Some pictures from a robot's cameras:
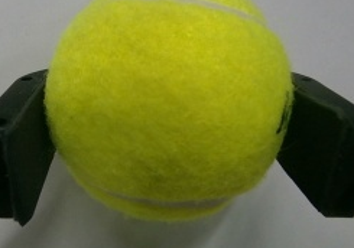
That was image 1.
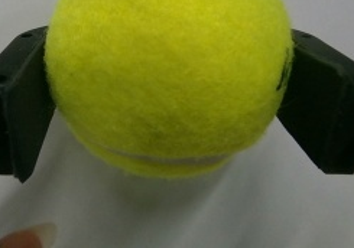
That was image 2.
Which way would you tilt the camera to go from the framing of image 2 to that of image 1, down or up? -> up
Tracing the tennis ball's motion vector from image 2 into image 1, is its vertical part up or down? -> down
